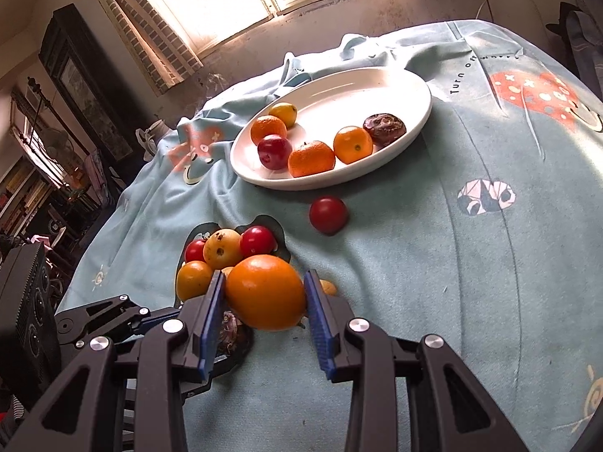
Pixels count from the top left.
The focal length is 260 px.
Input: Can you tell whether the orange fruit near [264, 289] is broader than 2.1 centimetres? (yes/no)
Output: yes
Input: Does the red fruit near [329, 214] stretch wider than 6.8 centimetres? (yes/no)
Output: no
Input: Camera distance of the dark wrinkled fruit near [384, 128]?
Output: 21.0 centimetres
